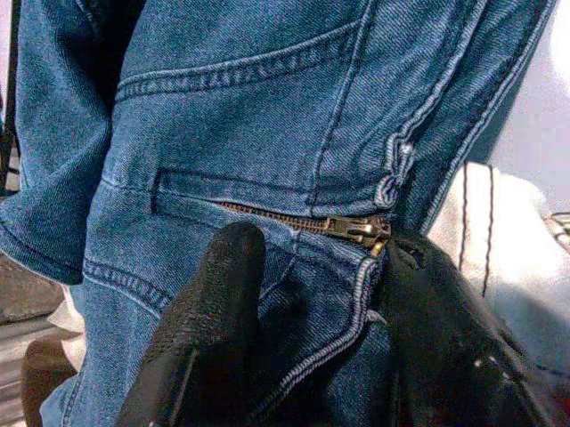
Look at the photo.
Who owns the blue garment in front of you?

I can't tell from the photo who owns it.

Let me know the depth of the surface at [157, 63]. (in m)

0.143 m

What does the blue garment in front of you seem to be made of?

Denim fabric

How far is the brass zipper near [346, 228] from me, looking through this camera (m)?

0.101 m

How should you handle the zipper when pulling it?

Pull gently, keeping fabric clear of the teeth

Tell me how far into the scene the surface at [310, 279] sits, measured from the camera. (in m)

0.103 m

